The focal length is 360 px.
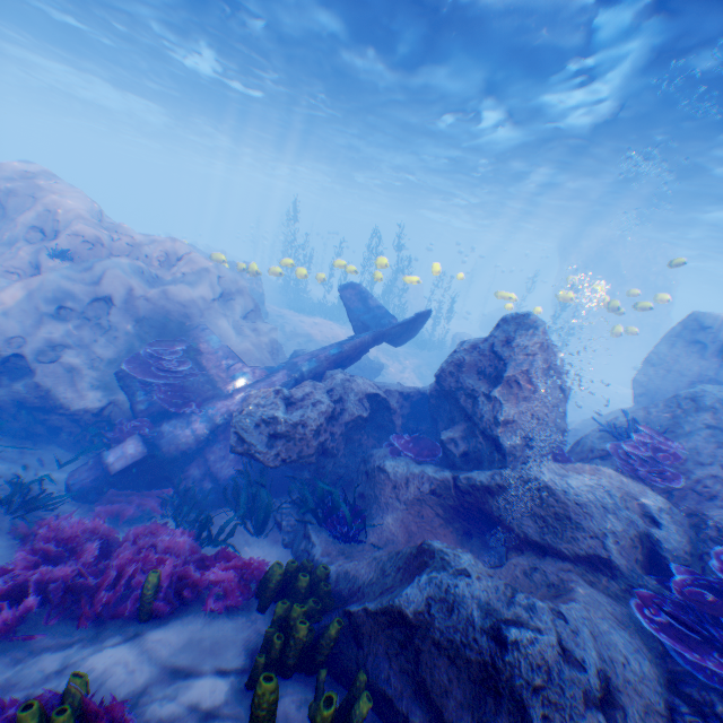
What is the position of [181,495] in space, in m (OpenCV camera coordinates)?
(-4.10, 3.05, 8.23)

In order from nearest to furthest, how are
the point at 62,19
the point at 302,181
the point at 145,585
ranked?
the point at 145,585
the point at 62,19
the point at 302,181

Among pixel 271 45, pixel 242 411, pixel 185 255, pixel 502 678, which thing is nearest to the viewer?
pixel 502 678

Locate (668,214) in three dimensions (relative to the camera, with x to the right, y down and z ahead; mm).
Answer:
(20270, -9743, 23891)

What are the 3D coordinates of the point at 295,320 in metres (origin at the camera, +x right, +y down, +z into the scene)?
(-3.89, -2.43, 21.28)

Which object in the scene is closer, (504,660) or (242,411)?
(504,660)

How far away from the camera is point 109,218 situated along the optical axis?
45.0ft

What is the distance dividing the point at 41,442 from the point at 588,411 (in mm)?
27226

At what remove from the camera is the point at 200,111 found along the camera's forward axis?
91.2 ft

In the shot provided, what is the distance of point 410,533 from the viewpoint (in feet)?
21.7

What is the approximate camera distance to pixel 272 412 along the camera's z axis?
7039 millimetres

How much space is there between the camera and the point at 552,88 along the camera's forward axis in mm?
13125

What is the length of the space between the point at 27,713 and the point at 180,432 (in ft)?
20.8

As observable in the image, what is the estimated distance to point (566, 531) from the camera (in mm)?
4844

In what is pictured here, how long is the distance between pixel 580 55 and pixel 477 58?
3237 millimetres

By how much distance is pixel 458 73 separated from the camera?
541 inches

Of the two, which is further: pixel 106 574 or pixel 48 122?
pixel 48 122

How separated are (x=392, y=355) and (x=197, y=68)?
19.3m

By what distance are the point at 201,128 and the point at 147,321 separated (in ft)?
104

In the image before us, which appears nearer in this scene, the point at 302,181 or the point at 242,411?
the point at 242,411

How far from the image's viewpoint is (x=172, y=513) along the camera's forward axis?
8.00 metres

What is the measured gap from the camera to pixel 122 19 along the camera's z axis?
639 inches

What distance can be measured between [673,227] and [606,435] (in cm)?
2866
